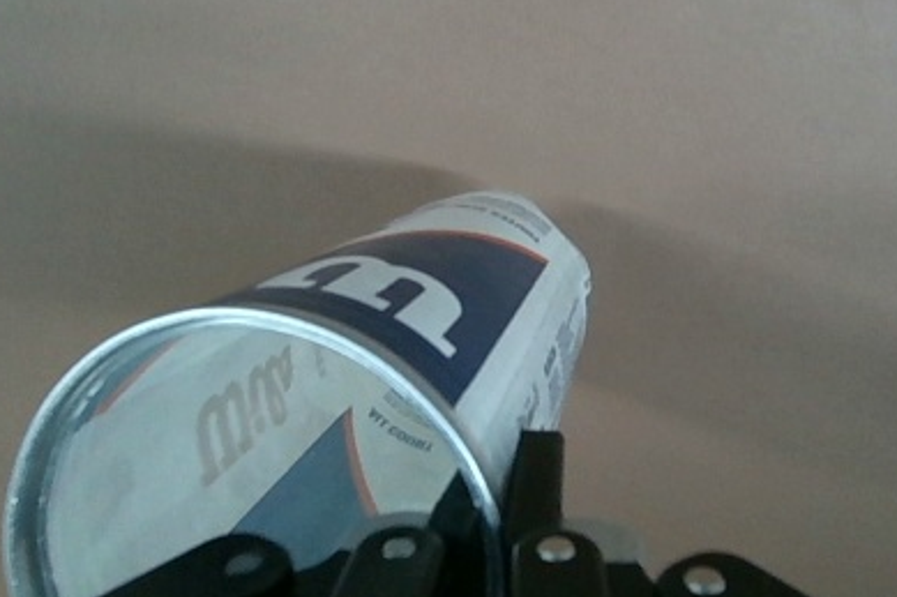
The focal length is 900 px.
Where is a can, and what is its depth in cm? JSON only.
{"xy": [307, 411], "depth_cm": 19.8}
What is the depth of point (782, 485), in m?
0.406
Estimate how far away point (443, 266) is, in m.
0.188
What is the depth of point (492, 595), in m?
0.131
